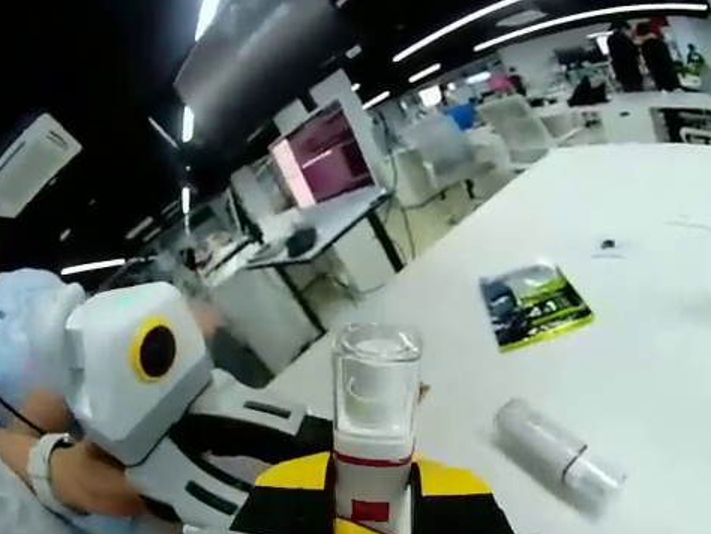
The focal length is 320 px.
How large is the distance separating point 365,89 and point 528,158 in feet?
12.570

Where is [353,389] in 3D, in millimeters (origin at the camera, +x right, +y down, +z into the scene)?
(-1, 37, 91)

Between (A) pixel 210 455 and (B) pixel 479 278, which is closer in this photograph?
(A) pixel 210 455

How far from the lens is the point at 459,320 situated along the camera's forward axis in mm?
390

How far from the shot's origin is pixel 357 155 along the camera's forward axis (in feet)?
2.193

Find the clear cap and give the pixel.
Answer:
(375,383)

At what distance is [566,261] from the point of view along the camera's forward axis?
1.232 feet

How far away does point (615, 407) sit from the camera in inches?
6.91

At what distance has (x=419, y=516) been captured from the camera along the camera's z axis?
62mm

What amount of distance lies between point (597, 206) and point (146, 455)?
0.678m

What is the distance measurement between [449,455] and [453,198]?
278.2 centimetres

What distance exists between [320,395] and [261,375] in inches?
64.20

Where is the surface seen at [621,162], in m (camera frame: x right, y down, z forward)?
(0.672, -0.306, 0.575)

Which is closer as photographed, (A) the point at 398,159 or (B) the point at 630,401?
(B) the point at 630,401

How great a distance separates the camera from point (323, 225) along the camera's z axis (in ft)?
2.223

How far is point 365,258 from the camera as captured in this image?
7.001 ft

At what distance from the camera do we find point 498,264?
0.458 metres

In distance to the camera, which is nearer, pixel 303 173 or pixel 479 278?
pixel 479 278
